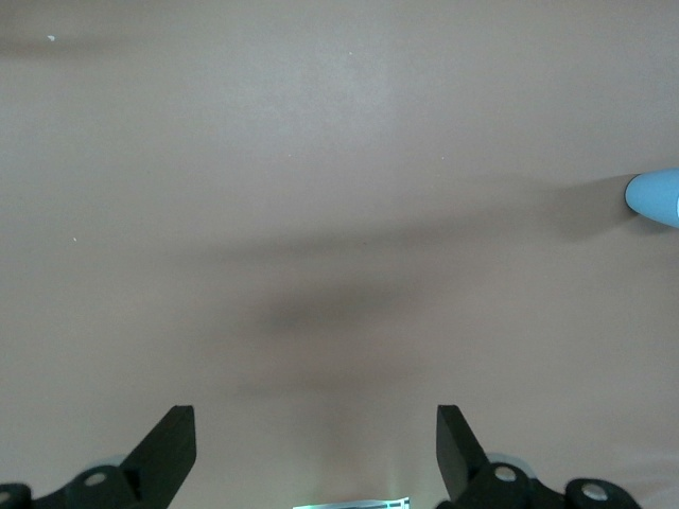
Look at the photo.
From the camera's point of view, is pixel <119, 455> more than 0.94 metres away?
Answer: no
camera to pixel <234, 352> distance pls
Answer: Roughly 61.1 centimetres.
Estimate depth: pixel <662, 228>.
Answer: About 58.6 centimetres from the camera.
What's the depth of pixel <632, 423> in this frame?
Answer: About 68.2 centimetres.
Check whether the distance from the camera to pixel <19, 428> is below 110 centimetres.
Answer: yes
